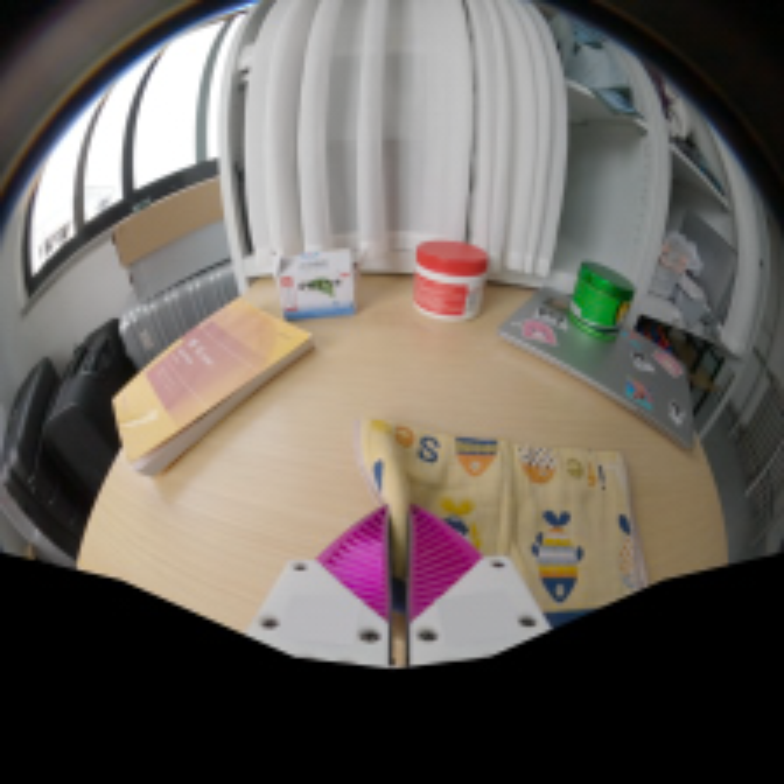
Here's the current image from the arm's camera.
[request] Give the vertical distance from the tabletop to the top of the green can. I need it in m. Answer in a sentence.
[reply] It reaches 0.104 metres.
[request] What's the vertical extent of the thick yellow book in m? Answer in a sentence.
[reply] It's 0.028 metres tall.
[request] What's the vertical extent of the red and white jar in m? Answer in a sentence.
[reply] Its top is 0.089 metres up.
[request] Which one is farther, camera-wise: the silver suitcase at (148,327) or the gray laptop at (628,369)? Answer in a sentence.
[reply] I'd go with the silver suitcase.
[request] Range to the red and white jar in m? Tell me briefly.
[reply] 0.352 metres or so.
